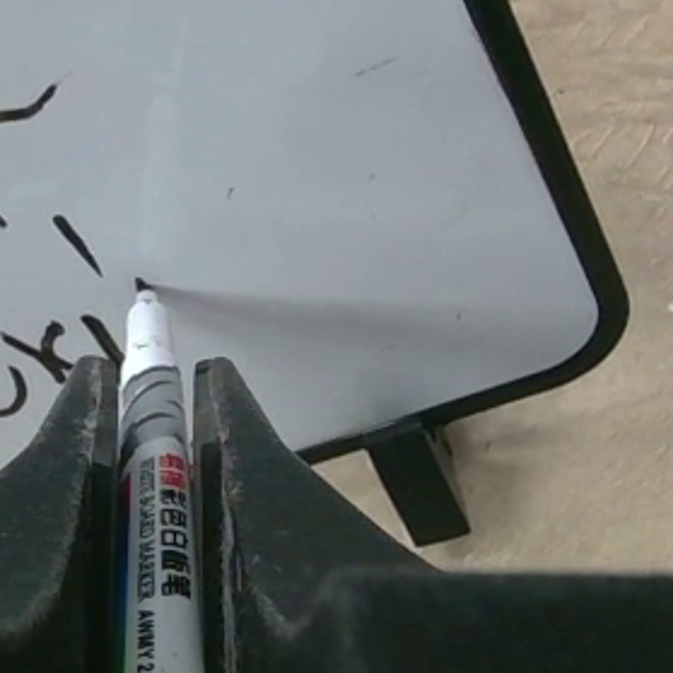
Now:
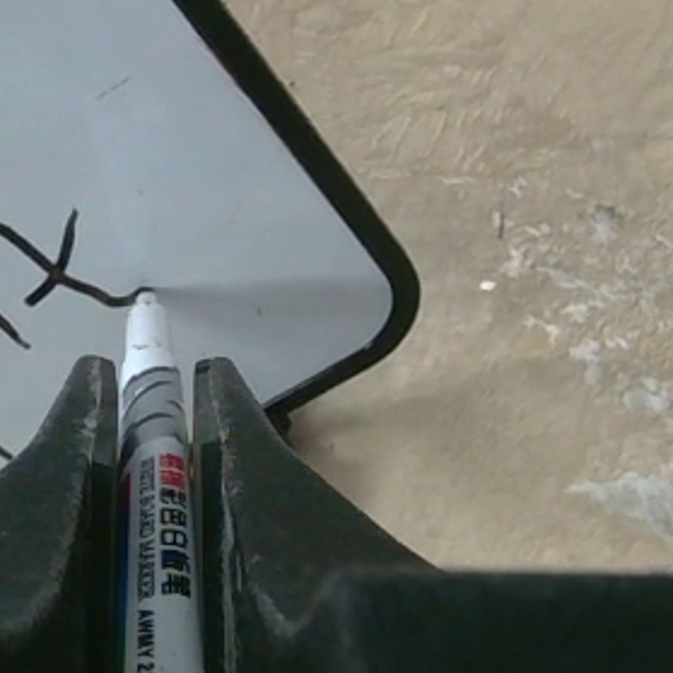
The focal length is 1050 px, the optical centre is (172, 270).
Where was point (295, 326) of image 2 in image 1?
[490, 322]
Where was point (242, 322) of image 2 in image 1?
[439, 324]
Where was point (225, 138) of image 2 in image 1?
[470, 123]
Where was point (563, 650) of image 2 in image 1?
on the gripper
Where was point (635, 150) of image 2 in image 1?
out of view
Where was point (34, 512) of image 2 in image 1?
on the gripper
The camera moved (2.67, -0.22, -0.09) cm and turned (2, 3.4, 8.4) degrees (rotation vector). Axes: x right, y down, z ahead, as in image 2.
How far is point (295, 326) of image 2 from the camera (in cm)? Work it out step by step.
In image 1: (490, 322)
Lens distortion: small
Without the rotation = (490, 322) rotated by (-2, -3.4, -8.4) degrees = (430, 316)
Shift in x = 430 - 295 = 135 px
Pixels from centre = 430 - 172 = 258 px
Depth = (focal length * move right - pixels from centre * move ahead) / shift = (1050 * 2.67 - 258 * (-0.09)) / 135 = (2803.5 - (-23.22)) / 135 = 2826.72 / 135 = 20.9 cm
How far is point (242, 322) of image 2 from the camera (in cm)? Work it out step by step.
In image 1: (439, 324)
Lens distortion: small
Without the rotation = (439, 324) rotated by (-2, -3.4, -8.4) degrees = (382, 325)
Shift in x = 382 - 242 = 140 px
Pixels from centre = 382 - 172 = 210 px
Depth = (focal length * move right - pixels from centre * move ahead) / shift = (1050 * 2.67 - 210 * (-0.09)) / 140 = (2803.5 - (-18.9)) / 140 = 2822.4 / 140 = 20.2 cm
